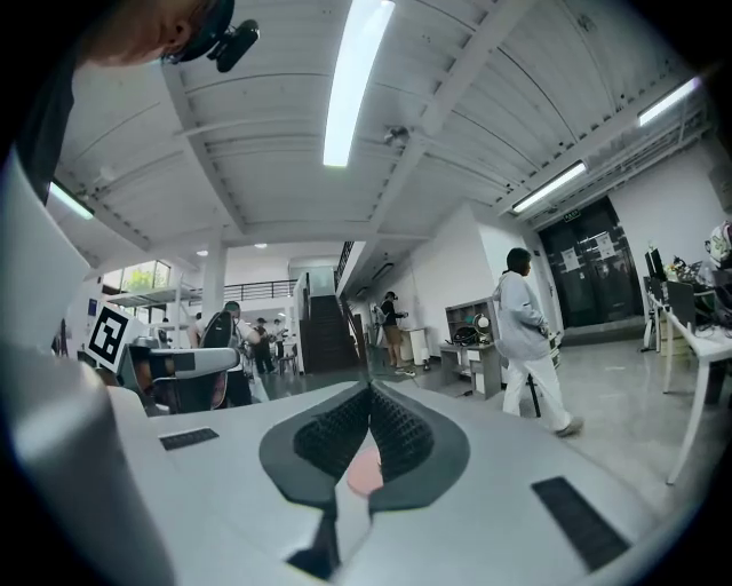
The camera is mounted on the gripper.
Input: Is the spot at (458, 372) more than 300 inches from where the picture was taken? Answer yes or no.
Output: no
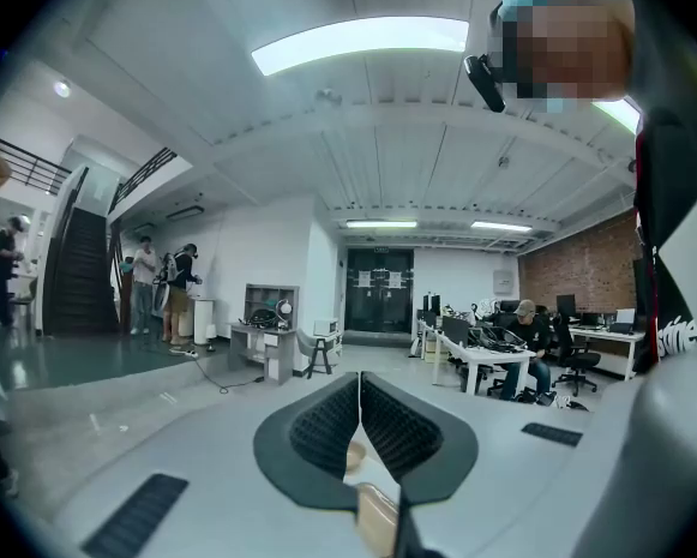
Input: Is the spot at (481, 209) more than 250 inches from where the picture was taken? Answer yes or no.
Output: no
